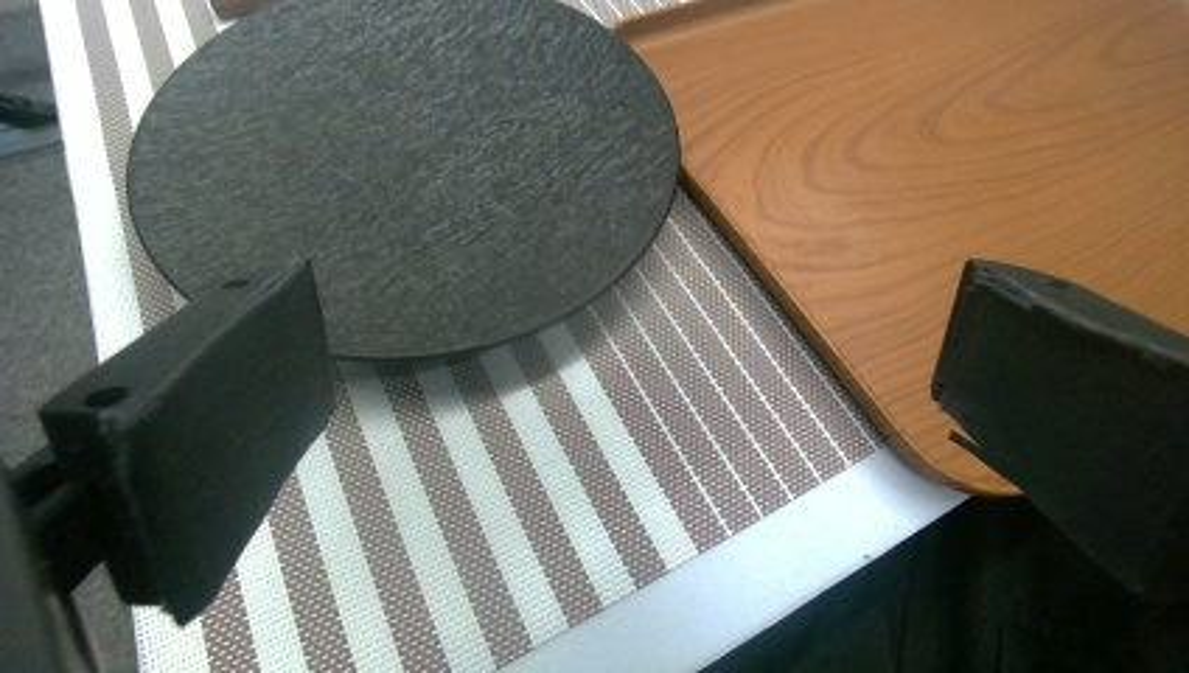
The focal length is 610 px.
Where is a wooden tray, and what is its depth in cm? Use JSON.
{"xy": [918, 133], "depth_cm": 28.8}
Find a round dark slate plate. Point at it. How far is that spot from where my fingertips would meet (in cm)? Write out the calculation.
Where the fingertips would meet: pixel (621, 310), depth: about 10.8 cm
Round dark slate plate: pixel (422, 144), depth: about 25.1 cm
Ahead = object depth - fingertip depth = 25.1 - 10.8 = 14.3 cm
Right of the fingertips: about -7.6 cm
Down from the fingertips: about -7.5 cm
Total distance = sqrt(ahead^2 + right^2 + down^2) = sqrt(14.3^2 + (-7.6)^2 + (-7.5)^2) = 17.8 cm
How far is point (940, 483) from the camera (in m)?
0.203
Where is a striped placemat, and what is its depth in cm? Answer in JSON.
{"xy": [522, 475], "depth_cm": 19.6}
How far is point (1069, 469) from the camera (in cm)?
7.1
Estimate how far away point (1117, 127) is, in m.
0.302
